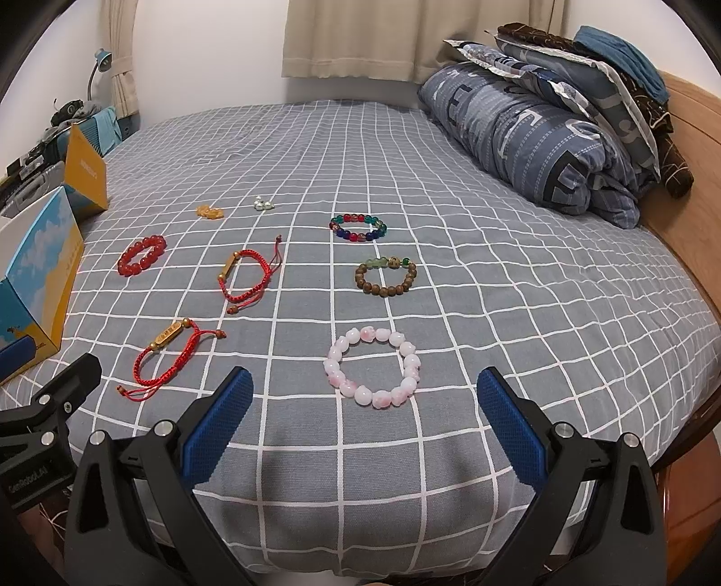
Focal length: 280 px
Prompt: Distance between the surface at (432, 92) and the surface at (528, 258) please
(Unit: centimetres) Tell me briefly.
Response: That's roughly 87.8 centimeters.

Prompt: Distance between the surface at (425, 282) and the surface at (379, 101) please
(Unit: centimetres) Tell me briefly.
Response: That's roughly 111.6 centimeters.

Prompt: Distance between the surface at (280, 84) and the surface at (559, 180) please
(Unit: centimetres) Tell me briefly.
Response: That's roughly 113.4 centimeters.

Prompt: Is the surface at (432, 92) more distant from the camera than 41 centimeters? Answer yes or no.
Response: Yes.

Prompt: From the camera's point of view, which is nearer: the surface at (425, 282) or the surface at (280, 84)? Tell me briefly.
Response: I'd say the surface at (425, 282).

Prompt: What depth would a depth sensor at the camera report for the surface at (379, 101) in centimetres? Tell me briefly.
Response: It's about 101.4 centimeters away.

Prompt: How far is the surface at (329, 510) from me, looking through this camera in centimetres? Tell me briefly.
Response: It's 11.9 centimeters away.

